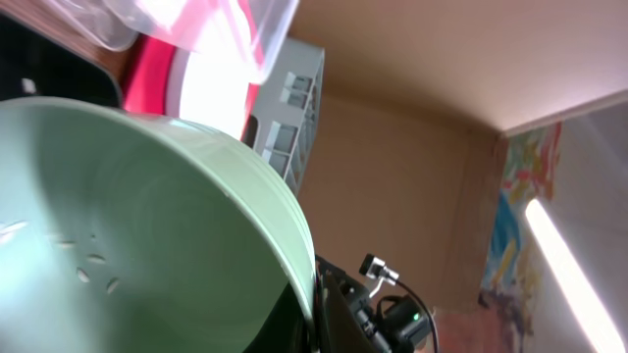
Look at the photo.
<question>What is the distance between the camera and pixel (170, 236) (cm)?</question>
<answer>Roughly 12.4 cm.</answer>
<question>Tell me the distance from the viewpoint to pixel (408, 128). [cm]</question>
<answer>Roughly 114.5 cm.</answer>
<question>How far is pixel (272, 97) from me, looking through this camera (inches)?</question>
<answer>Roughly 21.7 in.</answer>
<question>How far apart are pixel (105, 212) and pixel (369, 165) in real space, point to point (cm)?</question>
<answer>Roughly 105.8 cm.</answer>
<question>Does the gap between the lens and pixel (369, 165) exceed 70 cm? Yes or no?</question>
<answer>Yes.</answer>
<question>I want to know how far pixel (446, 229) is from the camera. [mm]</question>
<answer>Roughly 1148 mm.</answer>
